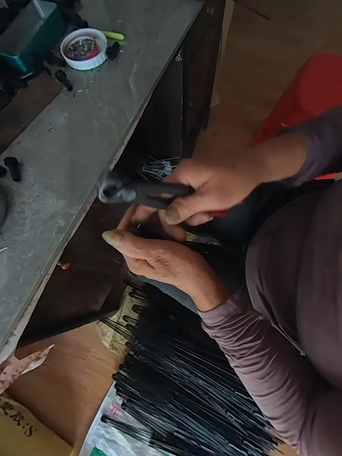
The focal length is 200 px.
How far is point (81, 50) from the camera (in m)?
0.389
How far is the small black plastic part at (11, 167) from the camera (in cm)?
33.0
